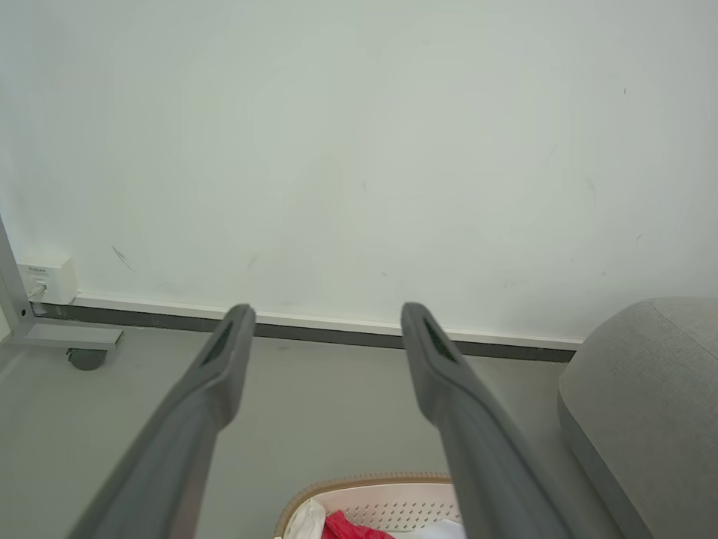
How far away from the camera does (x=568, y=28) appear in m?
0.605

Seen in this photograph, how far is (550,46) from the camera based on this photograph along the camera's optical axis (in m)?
0.614

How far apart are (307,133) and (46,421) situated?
668 millimetres

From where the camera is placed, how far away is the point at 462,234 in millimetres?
767

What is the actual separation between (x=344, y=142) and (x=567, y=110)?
1.271 ft

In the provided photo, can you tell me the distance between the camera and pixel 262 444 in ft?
1.978

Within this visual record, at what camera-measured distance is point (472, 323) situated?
88.8 cm

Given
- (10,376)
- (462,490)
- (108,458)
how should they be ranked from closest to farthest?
(462,490) < (108,458) < (10,376)

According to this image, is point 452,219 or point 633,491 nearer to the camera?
point 633,491

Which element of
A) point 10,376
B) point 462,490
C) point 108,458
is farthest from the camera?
point 10,376

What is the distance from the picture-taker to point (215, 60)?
561 millimetres

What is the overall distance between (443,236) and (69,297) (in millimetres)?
791

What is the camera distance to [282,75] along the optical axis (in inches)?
23.05

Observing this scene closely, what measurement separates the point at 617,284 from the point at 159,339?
1037mm

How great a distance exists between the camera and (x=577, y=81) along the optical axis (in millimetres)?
646

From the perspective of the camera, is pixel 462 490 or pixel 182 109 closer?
pixel 462 490

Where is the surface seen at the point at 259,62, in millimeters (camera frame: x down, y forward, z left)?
(-328, 572, 157)

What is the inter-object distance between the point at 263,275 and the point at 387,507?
486 mm

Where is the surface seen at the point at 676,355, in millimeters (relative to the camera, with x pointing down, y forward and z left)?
(118, 525, -436)

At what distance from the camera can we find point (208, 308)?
2.570ft

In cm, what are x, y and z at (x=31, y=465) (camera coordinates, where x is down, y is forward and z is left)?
(30.0, 47.8, 49.9)

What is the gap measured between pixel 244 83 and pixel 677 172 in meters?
0.824

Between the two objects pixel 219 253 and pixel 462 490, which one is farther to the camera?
pixel 219 253
